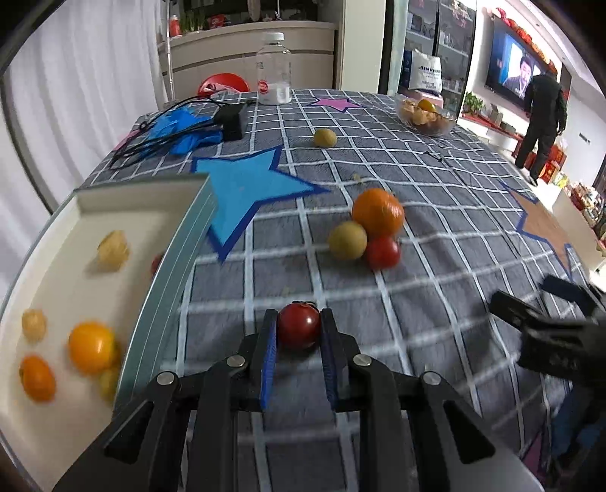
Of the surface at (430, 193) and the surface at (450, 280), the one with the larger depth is the surface at (430, 193).
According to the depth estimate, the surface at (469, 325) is 0.122 meters from the camera.
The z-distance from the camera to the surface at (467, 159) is 0.275 meters.
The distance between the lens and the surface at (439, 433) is 0.039 meters.
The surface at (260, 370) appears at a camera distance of 0.072 meters.
